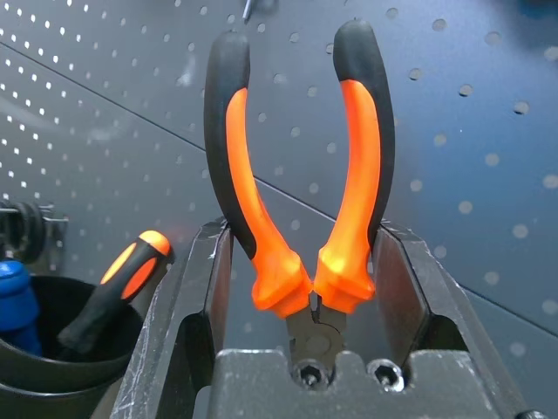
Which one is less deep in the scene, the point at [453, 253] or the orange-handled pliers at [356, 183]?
the orange-handled pliers at [356, 183]
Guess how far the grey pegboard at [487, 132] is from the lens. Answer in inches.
roughly 6.4 in
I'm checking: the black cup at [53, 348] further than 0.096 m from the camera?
yes
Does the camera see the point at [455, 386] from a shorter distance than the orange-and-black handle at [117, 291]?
yes
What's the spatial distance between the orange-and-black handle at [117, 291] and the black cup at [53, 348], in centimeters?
roughly 4.9 cm
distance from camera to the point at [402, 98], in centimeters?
roughly 17.9 cm
